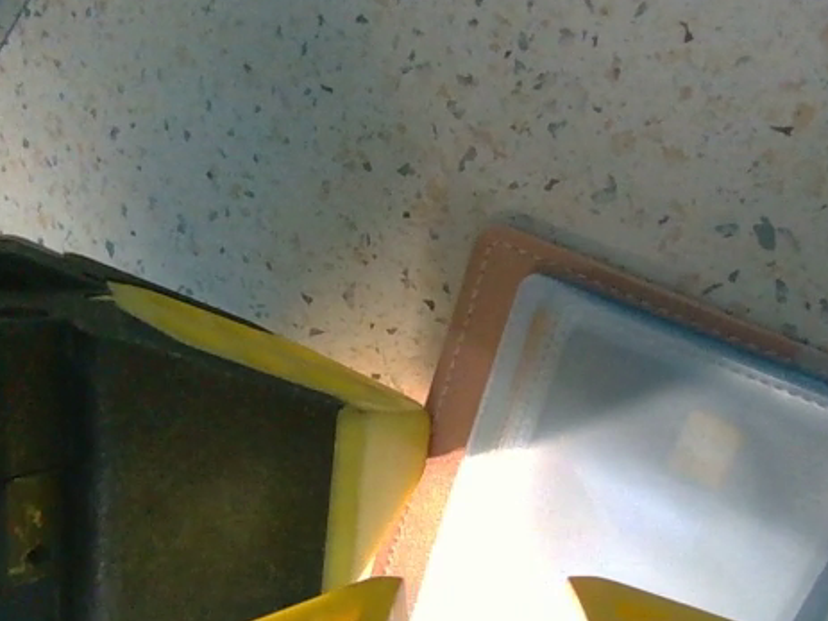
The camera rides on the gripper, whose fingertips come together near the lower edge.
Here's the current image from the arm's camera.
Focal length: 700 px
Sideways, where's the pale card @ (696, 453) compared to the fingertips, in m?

Lining my fingers up with the pale card @ (696, 453) takes a sideways move of 0.033m to the right.

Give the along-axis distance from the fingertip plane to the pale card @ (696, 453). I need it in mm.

The approach depth from the fingertips to the pale card @ (696, 453) is about 23mm.

